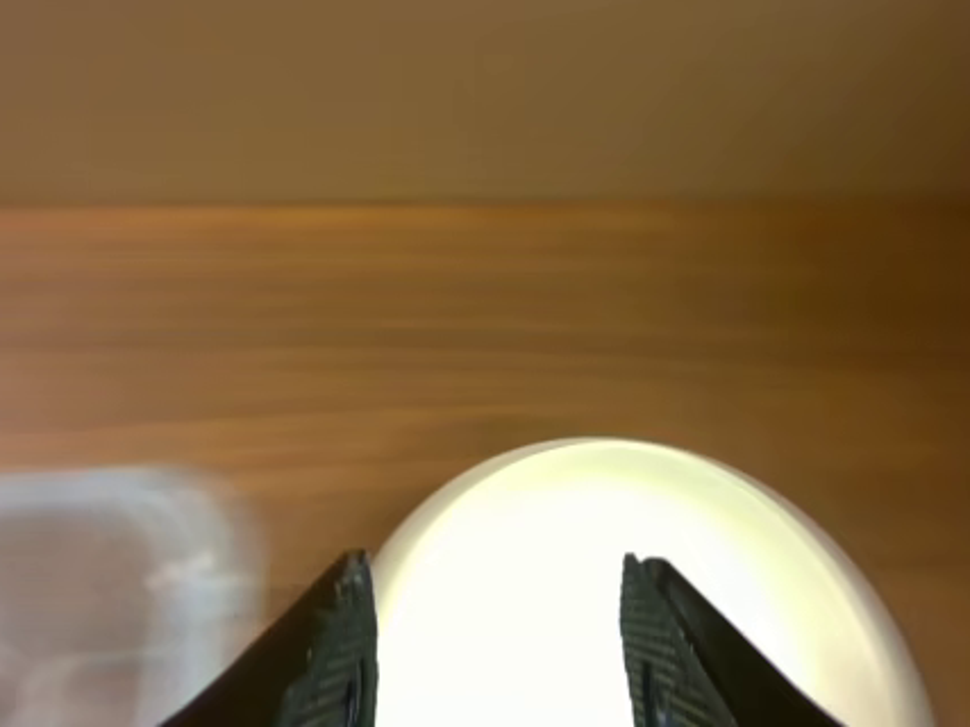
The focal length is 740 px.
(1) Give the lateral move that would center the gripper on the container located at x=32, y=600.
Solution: 7.5 inches to the left.
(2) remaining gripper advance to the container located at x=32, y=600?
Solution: Around 5.5 inches.
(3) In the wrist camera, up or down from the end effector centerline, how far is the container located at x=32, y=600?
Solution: 5.9 inches down.
